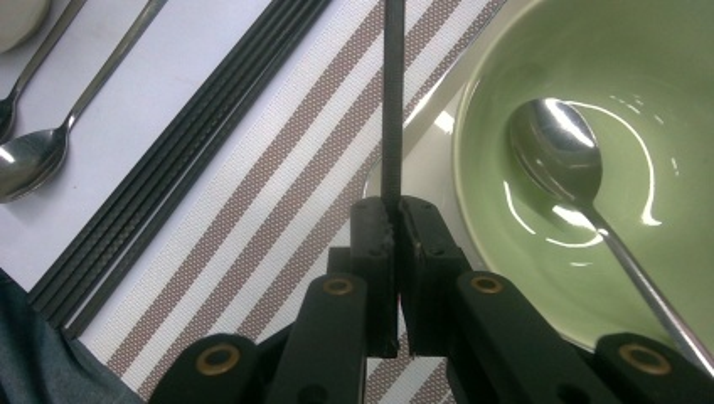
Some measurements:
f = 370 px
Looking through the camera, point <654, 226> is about 156 mm away.
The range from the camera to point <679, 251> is 145 mm.
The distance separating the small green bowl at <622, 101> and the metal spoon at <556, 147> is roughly 43 mm.
